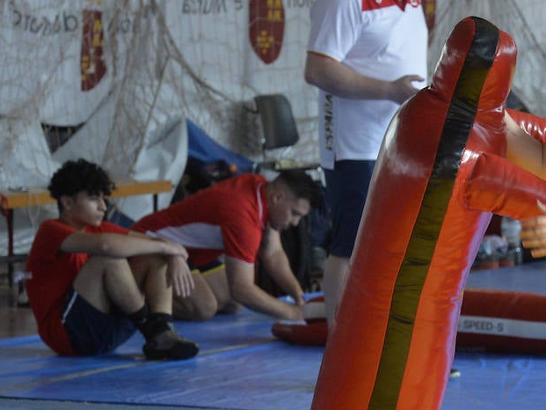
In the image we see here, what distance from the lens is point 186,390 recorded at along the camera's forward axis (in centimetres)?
959

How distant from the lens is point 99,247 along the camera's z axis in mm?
10634

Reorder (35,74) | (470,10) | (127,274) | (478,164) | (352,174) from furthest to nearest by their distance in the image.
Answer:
1. (470,10)
2. (35,74)
3. (127,274)
4. (352,174)
5. (478,164)

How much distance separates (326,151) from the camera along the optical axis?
9365mm

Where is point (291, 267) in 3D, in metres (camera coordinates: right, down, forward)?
(0.10, 0.33, 14.73)

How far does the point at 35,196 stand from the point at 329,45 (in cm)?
718

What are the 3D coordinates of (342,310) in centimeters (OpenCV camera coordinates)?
(13, 19, 506)

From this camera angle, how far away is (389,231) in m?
4.87

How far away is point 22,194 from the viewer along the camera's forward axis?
1585cm

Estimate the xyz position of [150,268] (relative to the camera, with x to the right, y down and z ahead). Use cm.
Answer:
(-48, 25, 1107)

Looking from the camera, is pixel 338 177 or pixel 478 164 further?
pixel 338 177

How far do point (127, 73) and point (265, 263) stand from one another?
21.2 ft

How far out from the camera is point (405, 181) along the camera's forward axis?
4.82 meters

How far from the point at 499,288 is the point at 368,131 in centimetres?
481

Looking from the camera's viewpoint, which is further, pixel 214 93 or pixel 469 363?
pixel 214 93

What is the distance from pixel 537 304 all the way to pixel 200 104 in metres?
8.97

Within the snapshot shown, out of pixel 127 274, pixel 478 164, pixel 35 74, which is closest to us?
pixel 478 164

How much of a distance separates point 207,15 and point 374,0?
10.5m

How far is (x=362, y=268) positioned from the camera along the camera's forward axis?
496 centimetres

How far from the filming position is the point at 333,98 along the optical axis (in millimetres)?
9320

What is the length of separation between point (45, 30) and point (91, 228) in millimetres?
7035

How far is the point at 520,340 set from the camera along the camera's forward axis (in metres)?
10.5

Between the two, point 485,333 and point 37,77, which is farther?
point 37,77
